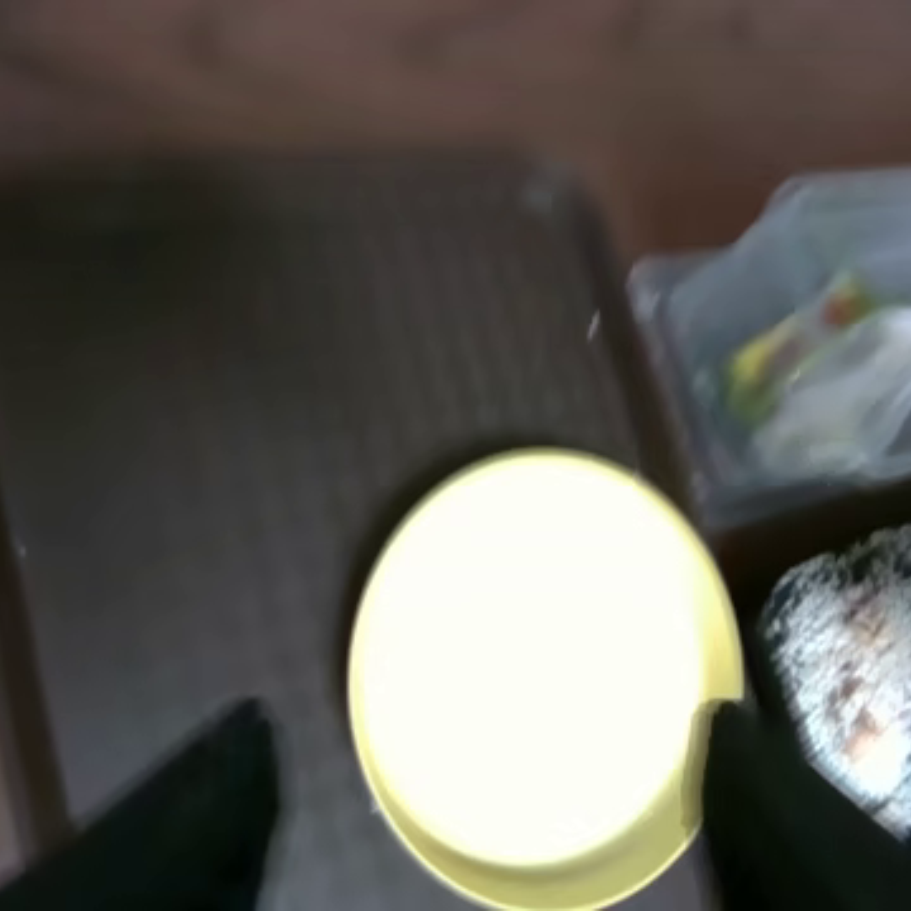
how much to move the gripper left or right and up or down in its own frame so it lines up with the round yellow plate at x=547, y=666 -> It's 3.1 centimetres to the right and 16.8 centimetres down in the gripper's frame.
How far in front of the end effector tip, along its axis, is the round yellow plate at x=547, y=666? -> About 21.1 centimetres.
